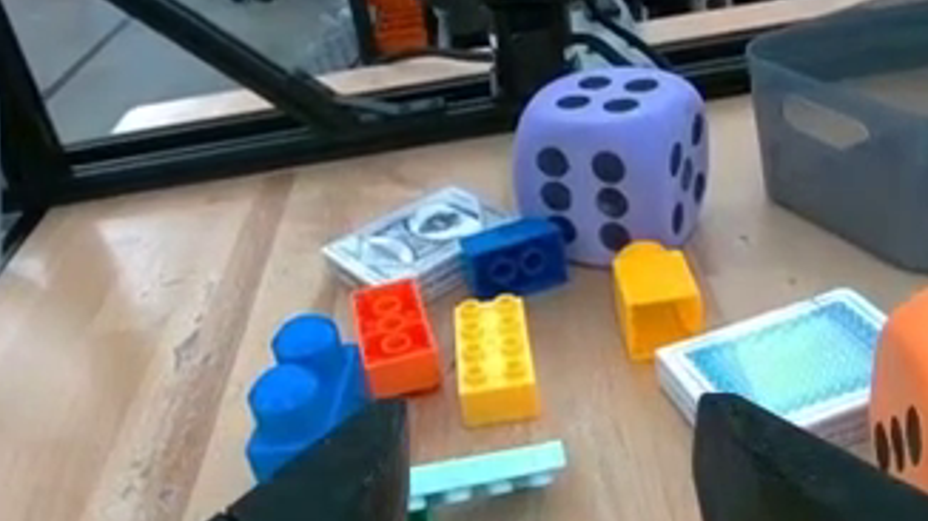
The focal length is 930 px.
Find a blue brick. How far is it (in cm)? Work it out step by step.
Pixel: (516, 263)
Edge pixels: (464, 271), (561, 247)
Size in the image = √((561 − 464)² + (271 − 247)²) = 100 px
Actual size ≈ 5.1 cm
Depth = focal length × actual size ÷ size in the image = 930 × 5.1 ÷ 100 = 47.4 cm
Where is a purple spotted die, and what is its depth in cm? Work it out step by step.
Pixel: (610, 143)
Edge pixels: (516, 166), (707, 166)
Size in the image = 707 − 516 = 191 px
Actual size ≈ 9.6 cm
Depth = focal length × actual size ÷ size in the image = 930 × 9.6 ÷ 191 = 46.7 cm
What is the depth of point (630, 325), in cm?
39.8
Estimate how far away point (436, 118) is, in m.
0.632
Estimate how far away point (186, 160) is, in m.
0.646
